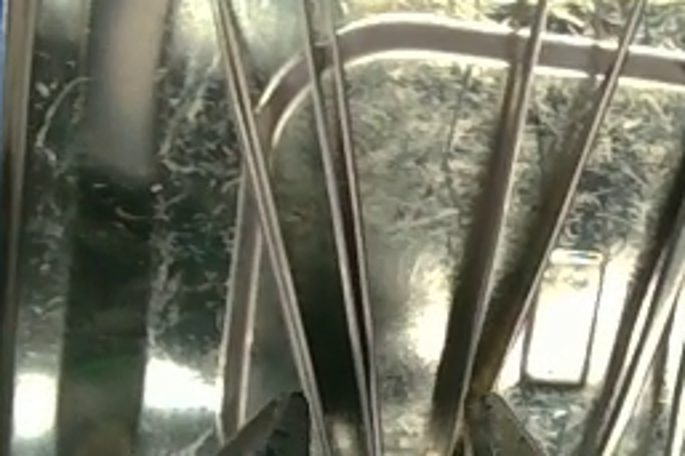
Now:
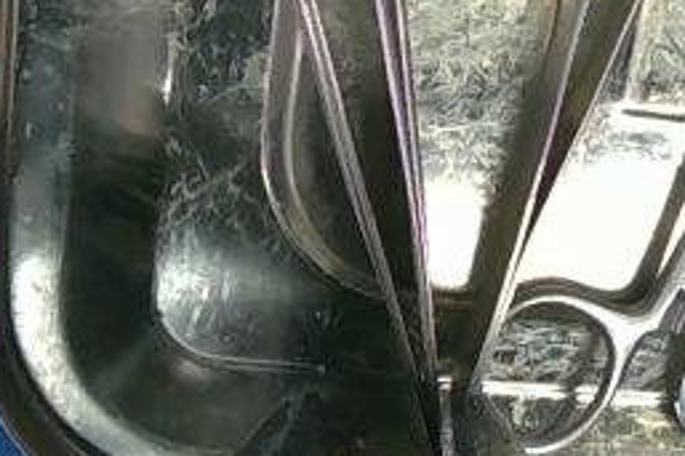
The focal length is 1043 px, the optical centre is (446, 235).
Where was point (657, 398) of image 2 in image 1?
out of view
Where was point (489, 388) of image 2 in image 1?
out of view
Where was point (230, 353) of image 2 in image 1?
out of view
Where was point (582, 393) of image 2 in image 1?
out of view
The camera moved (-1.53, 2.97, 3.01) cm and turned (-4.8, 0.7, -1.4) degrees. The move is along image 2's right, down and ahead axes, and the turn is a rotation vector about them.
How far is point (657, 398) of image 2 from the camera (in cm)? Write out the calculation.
In image 1: out of view, so can't triangulate
Estimated depth: about 17.2 cm
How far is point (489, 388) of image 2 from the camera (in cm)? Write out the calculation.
In image 1: out of view, so can't triangulate
Estimated depth: about 16.6 cm
